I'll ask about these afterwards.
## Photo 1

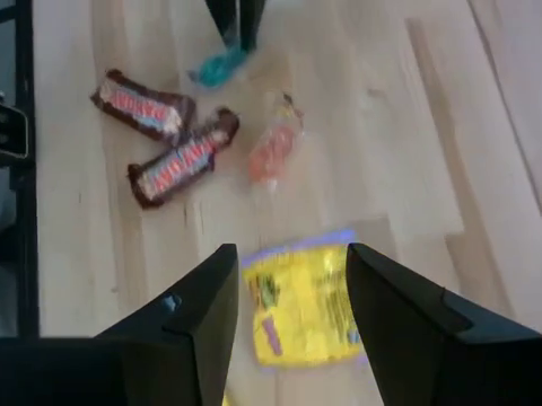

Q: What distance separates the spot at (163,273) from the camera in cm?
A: About 26.7 centimeters.
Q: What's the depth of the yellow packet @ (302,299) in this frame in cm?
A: Roughly 23.4 centimeters.
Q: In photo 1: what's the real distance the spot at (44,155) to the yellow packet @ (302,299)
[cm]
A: Best guess: 24.8 centimeters.
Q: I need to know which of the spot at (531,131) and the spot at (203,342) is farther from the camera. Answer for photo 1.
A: the spot at (531,131)
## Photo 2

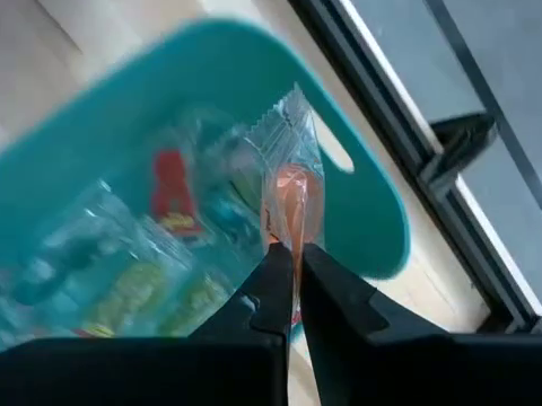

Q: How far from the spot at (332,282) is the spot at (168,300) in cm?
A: ~14.9 centimeters
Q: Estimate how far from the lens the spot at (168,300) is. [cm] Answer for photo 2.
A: Roughly 20.5 centimeters.
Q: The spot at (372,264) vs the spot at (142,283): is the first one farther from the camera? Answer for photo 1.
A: no
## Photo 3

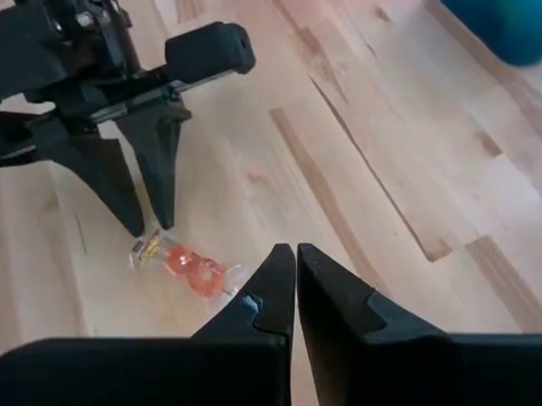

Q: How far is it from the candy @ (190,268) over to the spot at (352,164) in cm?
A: approx 13.6 centimeters
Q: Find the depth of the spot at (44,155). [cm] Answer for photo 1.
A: Around 31.0 centimeters.
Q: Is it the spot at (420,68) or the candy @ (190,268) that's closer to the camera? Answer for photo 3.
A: The closer one is the candy @ (190,268).
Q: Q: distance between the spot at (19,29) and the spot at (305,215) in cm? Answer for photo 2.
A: ~18.9 centimeters
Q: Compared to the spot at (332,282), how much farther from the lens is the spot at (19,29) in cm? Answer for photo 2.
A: I'd say 10.9 centimeters.
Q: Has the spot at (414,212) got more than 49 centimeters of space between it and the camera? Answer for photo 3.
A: no
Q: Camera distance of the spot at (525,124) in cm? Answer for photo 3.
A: That's 26.2 centimeters.
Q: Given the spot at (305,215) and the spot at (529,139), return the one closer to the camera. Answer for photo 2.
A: Closer: the spot at (305,215)
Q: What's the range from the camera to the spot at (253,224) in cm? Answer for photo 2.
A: 22.1 centimeters.
